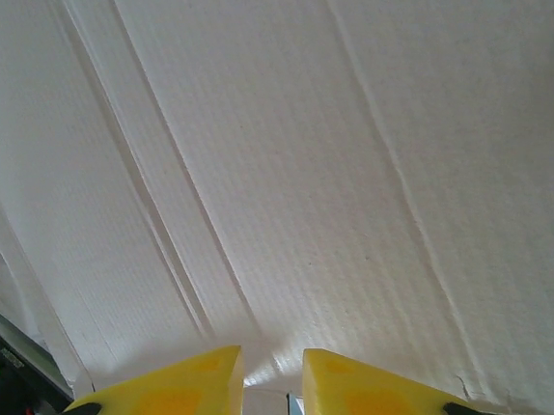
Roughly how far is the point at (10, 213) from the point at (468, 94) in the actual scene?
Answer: approximately 26.9 centimeters
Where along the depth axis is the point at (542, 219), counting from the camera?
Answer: approximately 7.1 centimeters
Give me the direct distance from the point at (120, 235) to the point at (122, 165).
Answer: approximately 3.5 centimeters
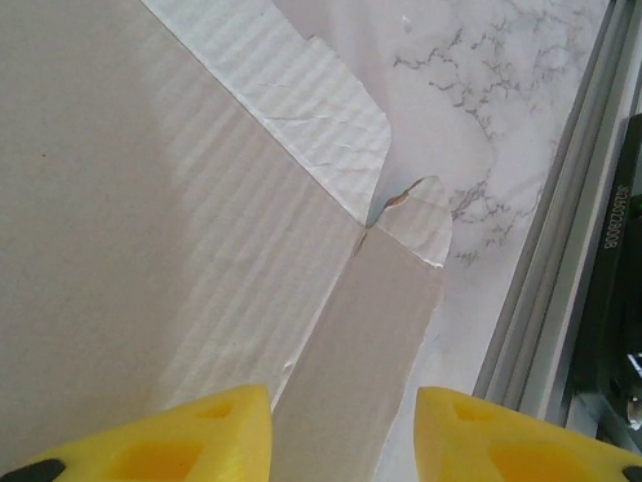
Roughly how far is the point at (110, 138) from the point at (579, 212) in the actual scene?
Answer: approximately 21.2 centimeters
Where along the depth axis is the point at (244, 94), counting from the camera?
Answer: approximately 12.0 centimeters
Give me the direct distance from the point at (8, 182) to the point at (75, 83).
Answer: approximately 2.3 centimeters
